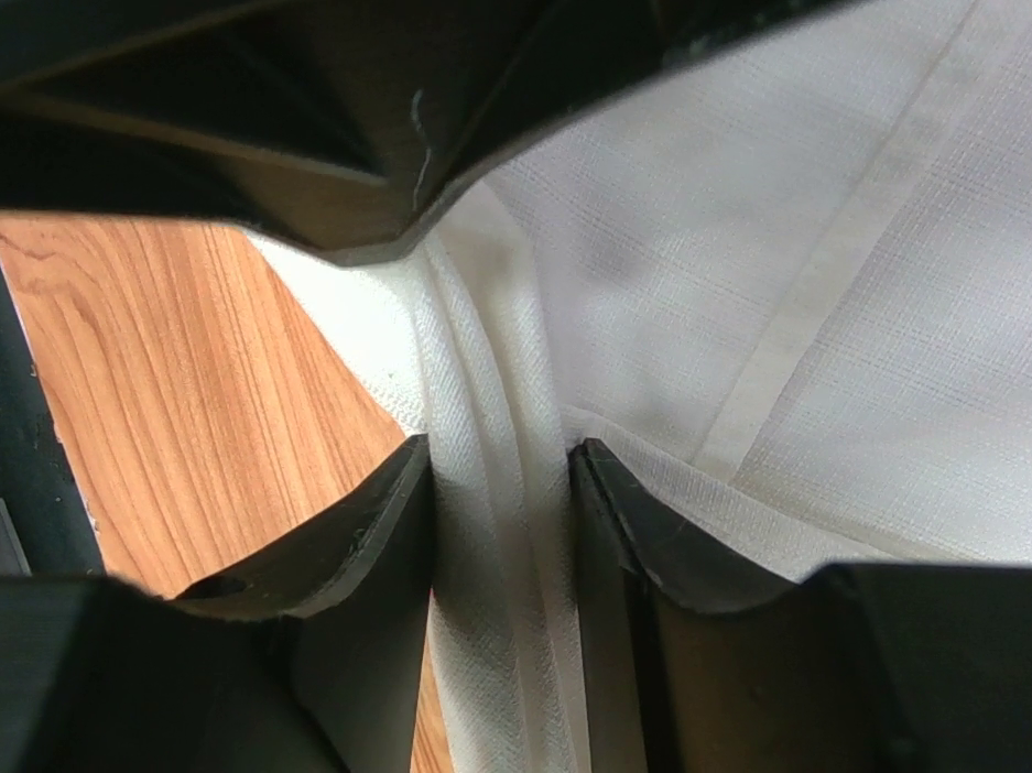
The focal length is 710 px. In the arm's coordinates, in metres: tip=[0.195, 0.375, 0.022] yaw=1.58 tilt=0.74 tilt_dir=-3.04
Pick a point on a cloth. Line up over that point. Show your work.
Cloth: pixel (882, 278)
Going straight down, the gripper lands at: (499, 456)
Offset right in the picture ≈ 0.077 m
Offset up in the picture ≈ 0.037 m
Picture right, in the arm's axes = (cos(yaw), sin(yaw)) = (cos(1.58), sin(1.58)) = (-0.009, 1.000)
Picture up, in the arm's axes = (-sin(yaw), cos(yaw)) = (-1.000, -0.009)
Move = offset right · picture right + offset up · picture up = 0.077 · (-0.009, 1.000) + 0.037 · (-1.000, -0.009) = (-0.038, 0.077) m
Goal = tip + move = (0.195, 0.375) + (-0.038, 0.077) = (0.157, 0.452) m
Length of the move = √((-0.038)² + 0.077²) = 0.086 m
Lined up before moving (within 0.02 m)? 0.086 ≥ 0.02, so no
